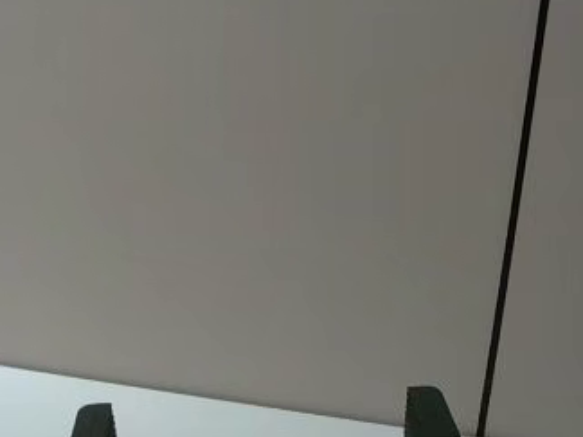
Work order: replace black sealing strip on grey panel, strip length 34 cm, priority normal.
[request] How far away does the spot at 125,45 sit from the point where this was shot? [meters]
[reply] Estimated at 0.378 m.
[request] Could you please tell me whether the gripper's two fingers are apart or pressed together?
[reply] The two fingers are apart, with a wide gap between them.
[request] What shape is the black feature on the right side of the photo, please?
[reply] A long, thin, straight line
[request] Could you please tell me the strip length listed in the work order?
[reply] The work order lists a strip length of 34 cm.
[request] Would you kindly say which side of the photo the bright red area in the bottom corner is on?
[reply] There is no bright red area; the area in the bottom left corner is a pale bluish white.
